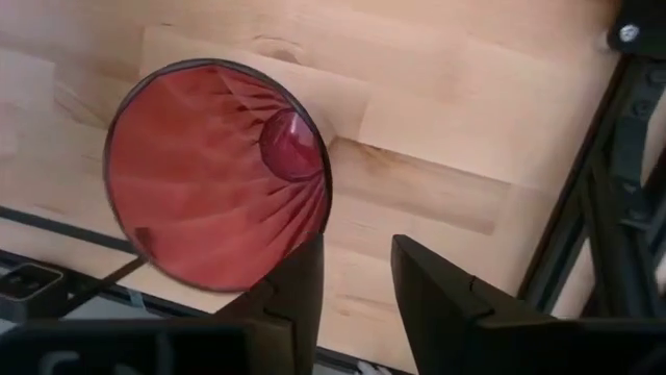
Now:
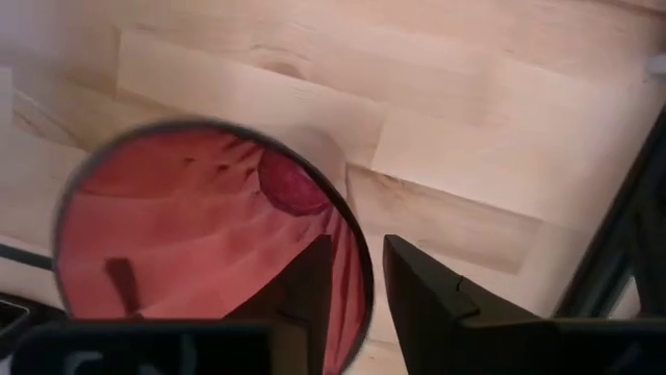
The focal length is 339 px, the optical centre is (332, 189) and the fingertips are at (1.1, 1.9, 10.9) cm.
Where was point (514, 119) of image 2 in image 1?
[481, 94]
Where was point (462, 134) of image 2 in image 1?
[436, 109]
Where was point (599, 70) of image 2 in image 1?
[553, 47]
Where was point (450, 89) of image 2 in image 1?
[423, 69]
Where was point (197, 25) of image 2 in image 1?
[207, 19]
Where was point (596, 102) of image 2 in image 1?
[553, 76]
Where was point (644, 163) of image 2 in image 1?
[597, 128]
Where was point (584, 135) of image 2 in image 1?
[544, 107]
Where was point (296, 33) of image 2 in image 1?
[291, 24]
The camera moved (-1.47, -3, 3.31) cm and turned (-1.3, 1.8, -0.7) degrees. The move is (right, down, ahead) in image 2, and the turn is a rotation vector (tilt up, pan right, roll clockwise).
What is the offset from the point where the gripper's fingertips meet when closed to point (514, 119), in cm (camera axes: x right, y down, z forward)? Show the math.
In image 1: (481, 94)
Lens distortion: small
Without the rotation = (481, 94) rotated by (1.3, -1.8, 0.7) degrees = (471, 89)
Parallax in x = 471 - 514 = -43 px
Pixels from centre = 471 - 332 = 139 px
Depth = (focal length · move right - pixels from centre · move ahead) / parallax = (339 · (-1.47) - 139 · 3.31) / (-43) = (-498.33 - 460.09) / (-43) = -958.42 / (-43) = 22.3 cm
Right of the camera ≈ 12.1 cm
Down from the camera ≈ -4.7 cm
From the fingertips = (right, down, depth) - fingertips = (12.1, -4.7, 22.3) - (1.1, 1.9, 10.9) = (11.0, -6.6, 11.4) cm
Is that point where the fingertips would close? no
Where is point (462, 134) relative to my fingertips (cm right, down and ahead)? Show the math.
In image 1: (436, 109)
Lens distortion: small
Without the rotation = (436, 109) rotated by (1.3, -1.8, 0.7) degrees = (426, 103)
Parallax in x = 426 - 462 = -36 px
Pixels from centre = 426 - 332 = 94 px
Depth = (focal length · move right - pixels from centre · move ahead) / parallax = (339 · (-1.47) - 94 · 3.31) / (-36) = (-498.33 - 311.14) / (-36) = -809.47 / (-36) = 22.5 cm
Right of the camera = (x - centre x) · depth / focal length = (462 - 332) · 22.5 / 339 = 8.6 cm
Down from the camera = (y - centre y) · depth / focal length = (134 - 189) · 22.5 / 339 = -3.7 cm
From the fingertips = (right, down, depth) - fingertips = (8.6, -3.7, 22.5) - (1.1, 1.9, 10.9) = (7.5, -5.6, 11.6) cm
Is that point where the fingertips would close? no
